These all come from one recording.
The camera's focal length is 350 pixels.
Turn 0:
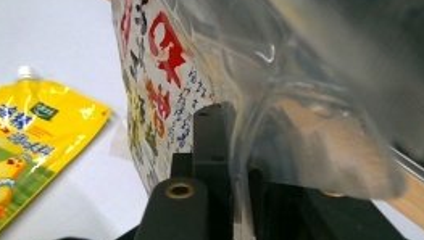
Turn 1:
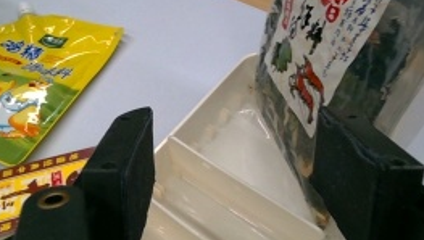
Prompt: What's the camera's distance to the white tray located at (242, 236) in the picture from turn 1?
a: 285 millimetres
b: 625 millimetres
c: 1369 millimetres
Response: a

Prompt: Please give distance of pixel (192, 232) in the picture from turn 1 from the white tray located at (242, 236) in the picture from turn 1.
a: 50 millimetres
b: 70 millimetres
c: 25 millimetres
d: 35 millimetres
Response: b

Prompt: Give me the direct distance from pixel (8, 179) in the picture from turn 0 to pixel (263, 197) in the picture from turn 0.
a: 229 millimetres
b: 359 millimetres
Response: b

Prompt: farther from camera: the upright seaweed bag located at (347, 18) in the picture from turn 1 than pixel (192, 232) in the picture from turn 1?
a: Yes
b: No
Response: b

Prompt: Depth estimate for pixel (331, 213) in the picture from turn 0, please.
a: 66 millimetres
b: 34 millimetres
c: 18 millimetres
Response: a

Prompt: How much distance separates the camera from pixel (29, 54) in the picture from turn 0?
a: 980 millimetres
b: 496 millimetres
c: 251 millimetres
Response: b

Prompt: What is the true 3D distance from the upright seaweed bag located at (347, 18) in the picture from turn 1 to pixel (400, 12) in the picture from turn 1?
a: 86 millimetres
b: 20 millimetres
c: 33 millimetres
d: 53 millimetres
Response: c

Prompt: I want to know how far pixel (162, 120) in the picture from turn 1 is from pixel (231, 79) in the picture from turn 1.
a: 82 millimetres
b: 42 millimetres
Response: a

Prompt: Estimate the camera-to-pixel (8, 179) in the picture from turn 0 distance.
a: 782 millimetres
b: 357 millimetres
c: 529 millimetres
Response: b

